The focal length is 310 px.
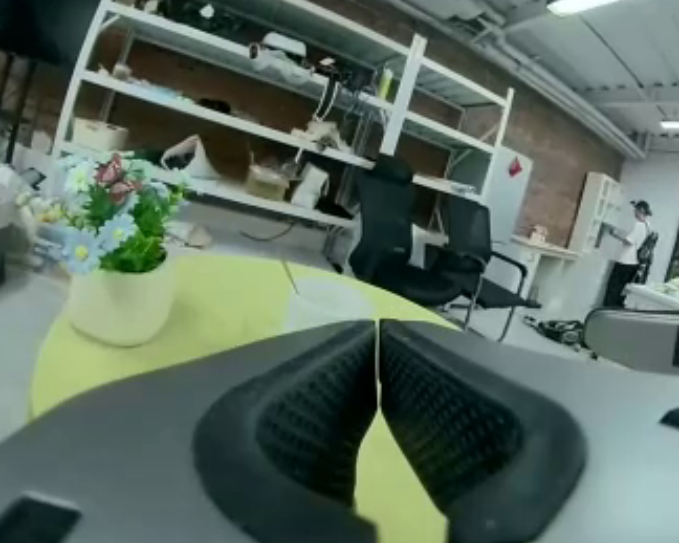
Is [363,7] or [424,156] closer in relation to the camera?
[363,7]

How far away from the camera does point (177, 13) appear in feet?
4.768

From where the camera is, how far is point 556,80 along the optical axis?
8.803 ft

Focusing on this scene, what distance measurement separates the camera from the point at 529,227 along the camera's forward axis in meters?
3.931

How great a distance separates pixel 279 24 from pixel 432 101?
172.4 cm

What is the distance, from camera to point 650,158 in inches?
155.35

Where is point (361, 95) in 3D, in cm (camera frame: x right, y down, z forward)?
(13.4, -118.0, 190.9)

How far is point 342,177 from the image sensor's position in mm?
2779

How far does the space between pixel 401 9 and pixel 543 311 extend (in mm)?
4055

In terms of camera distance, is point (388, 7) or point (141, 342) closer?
point (141, 342)

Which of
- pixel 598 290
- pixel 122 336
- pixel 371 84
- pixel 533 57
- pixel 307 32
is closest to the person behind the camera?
pixel 122 336

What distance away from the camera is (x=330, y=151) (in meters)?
2.043

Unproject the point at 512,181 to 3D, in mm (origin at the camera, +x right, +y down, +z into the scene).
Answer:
(1648, -785, 2664)

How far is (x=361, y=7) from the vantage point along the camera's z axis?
224.4cm

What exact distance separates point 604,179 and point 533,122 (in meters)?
1.831

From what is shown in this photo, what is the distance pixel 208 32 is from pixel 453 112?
2.542 meters

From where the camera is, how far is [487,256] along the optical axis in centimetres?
237.2

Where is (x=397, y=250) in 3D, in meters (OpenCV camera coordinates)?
(0.301, -0.104, 1.669)

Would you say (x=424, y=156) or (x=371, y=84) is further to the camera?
(x=424, y=156)

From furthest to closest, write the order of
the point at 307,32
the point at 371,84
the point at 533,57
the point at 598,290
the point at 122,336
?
the point at 598,290, the point at 533,57, the point at 371,84, the point at 307,32, the point at 122,336

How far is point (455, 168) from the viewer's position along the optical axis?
116.59 inches

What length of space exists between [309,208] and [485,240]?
1405mm

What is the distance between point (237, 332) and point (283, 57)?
6.115ft
